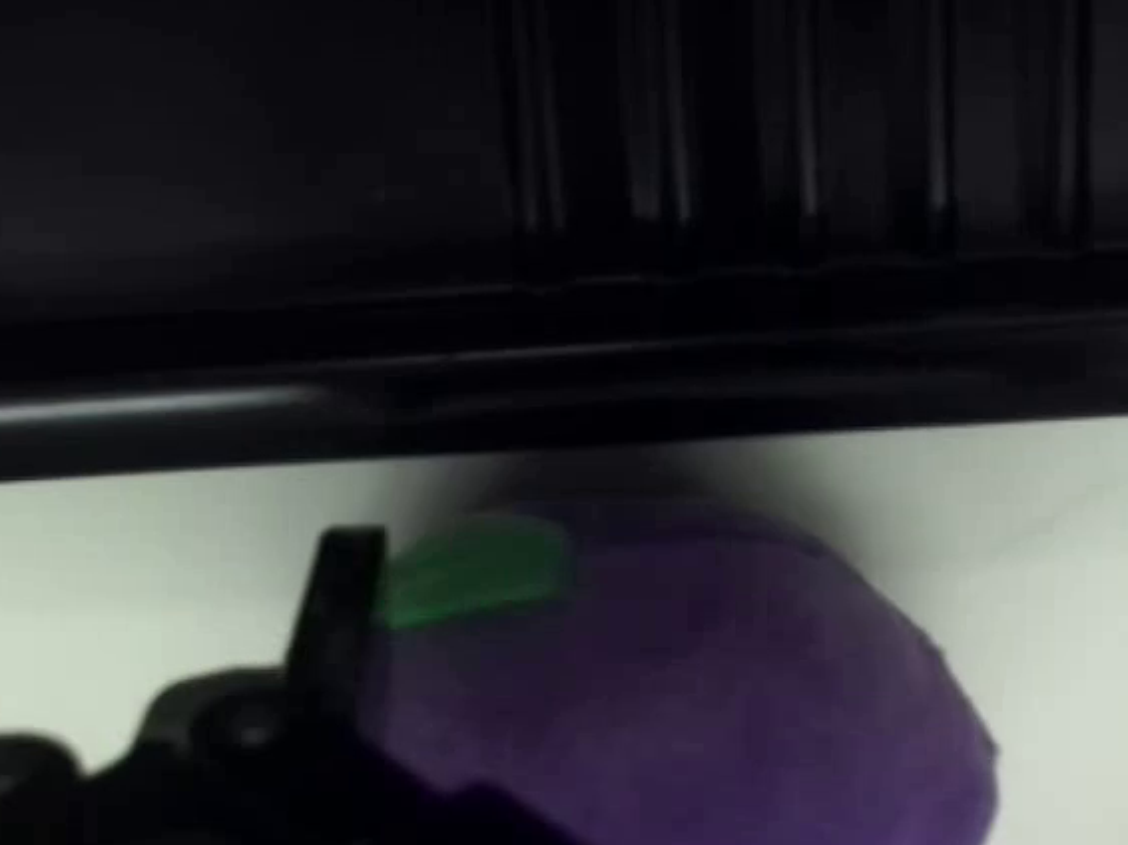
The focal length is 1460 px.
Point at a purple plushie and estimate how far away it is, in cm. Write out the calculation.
Position in the image: (714, 708)
Edges: (518, 610), (981, 843)
Apparent span = √((981 − 518)² + (843 − 610)²) = 518 px
Actual span ≈ 5.9 cm
Distance = focal length × actual span / apparent span = 1460 × 5.9 / 518 = 16.6 cm
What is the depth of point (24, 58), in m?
0.20
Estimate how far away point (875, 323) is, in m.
0.18
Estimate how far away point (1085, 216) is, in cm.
19.4
